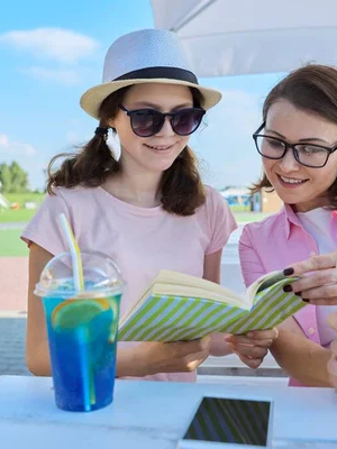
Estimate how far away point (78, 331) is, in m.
0.744
